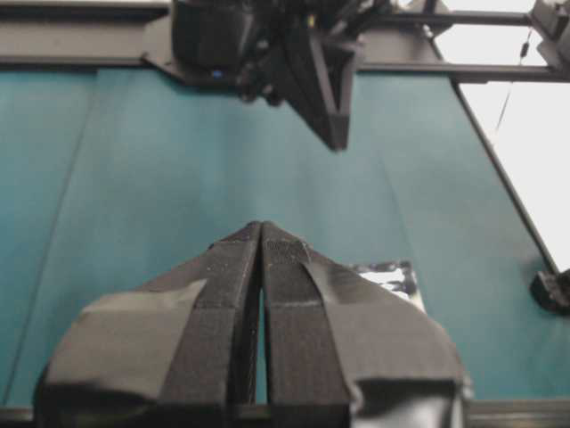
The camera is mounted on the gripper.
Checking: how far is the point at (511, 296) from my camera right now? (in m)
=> 0.499
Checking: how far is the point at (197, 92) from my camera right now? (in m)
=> 0.703
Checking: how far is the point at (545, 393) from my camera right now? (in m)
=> 0.429
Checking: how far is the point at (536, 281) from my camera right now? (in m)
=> 0.502
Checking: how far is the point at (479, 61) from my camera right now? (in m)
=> 0.833
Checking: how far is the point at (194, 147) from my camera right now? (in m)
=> 0.622
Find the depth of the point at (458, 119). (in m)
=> 0.707
